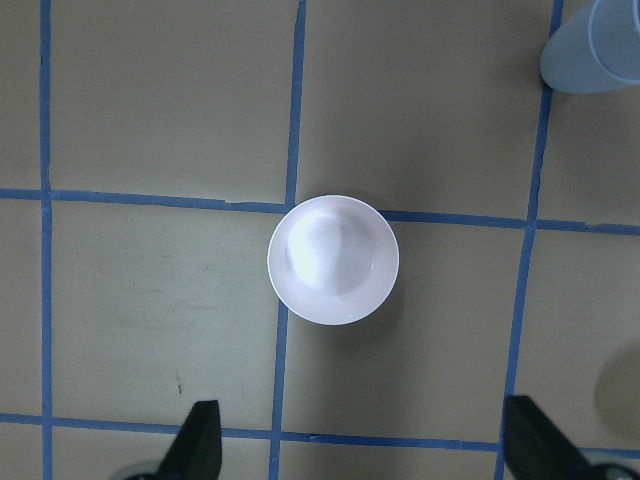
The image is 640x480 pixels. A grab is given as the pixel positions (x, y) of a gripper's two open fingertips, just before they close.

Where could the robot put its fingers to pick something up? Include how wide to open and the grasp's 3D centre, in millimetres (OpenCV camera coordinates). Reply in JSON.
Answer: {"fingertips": [[346, 247], [409, 262]], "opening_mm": 63, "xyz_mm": [54, 13, 449]}

